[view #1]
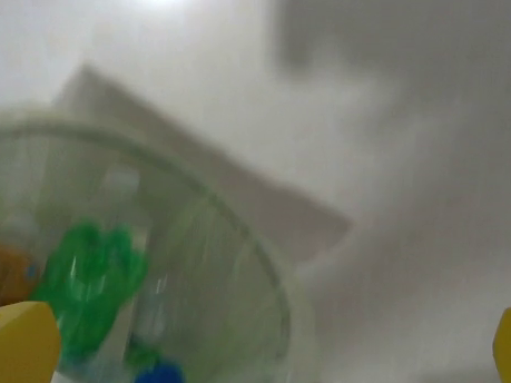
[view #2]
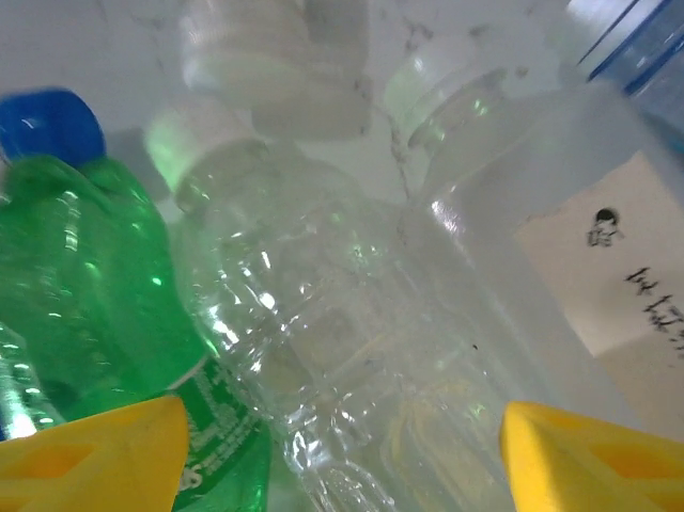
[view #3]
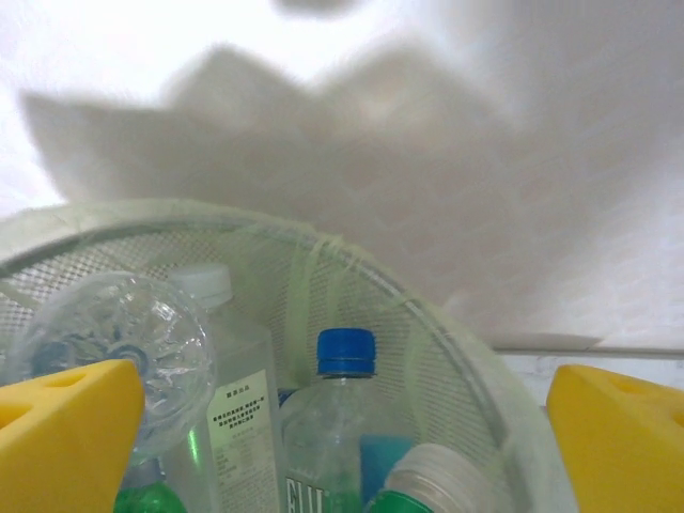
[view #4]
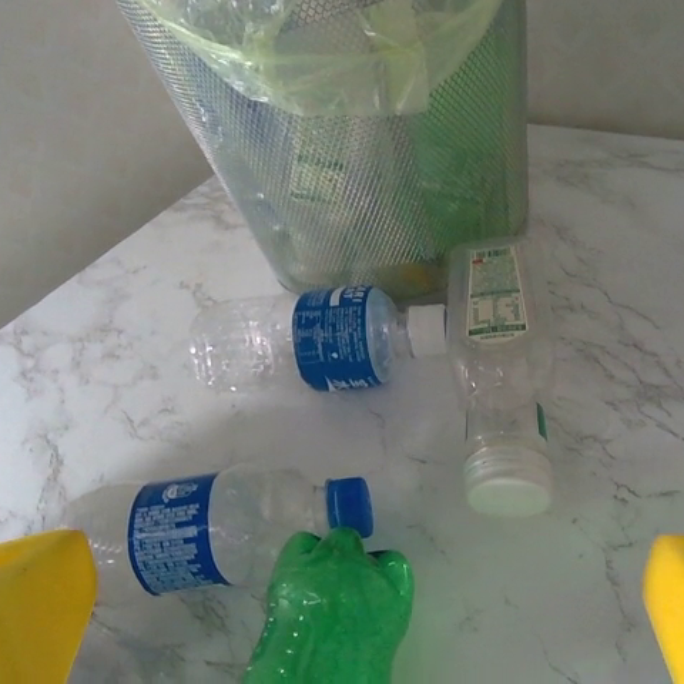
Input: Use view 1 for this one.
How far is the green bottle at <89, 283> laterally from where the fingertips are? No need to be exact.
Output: The side-to-side move that centers the gripper on the green bottle at <89, 283> is 0.12 m left.
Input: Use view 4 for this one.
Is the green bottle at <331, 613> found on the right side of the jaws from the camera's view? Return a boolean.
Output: false
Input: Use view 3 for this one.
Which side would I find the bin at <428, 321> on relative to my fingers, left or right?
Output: With respect to the fingers, the bin at <428, 321> is located on the right.
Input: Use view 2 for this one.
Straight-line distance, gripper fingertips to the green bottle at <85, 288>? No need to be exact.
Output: From the end effector fingertips to the green bottle at <85, 288> it is 0.09 m.
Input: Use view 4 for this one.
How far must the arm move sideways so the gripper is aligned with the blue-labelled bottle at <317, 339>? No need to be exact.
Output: Measured sideways from the fingers, the position of the blue-labelled bottle at <317, 339> is 0.03 m left.
